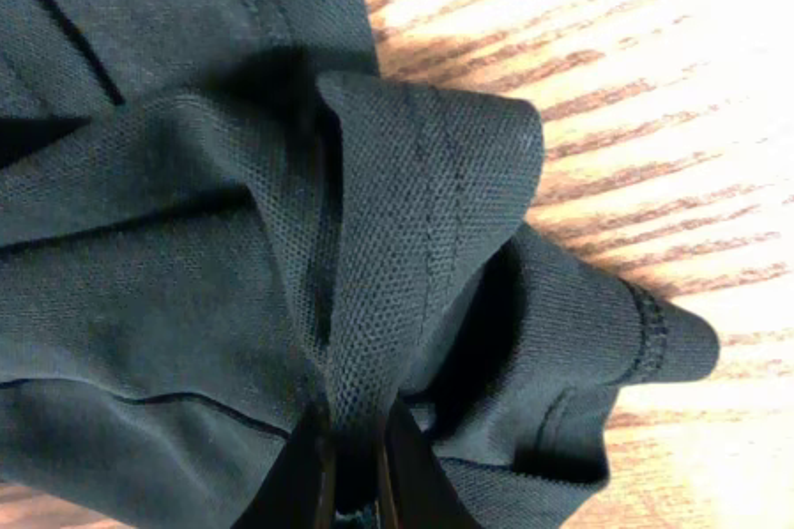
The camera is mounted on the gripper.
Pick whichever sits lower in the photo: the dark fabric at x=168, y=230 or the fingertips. the fingertips
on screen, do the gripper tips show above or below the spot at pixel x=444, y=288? below
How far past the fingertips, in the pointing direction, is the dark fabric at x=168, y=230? 1.2 inches
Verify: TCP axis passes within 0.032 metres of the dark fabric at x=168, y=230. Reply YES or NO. NO
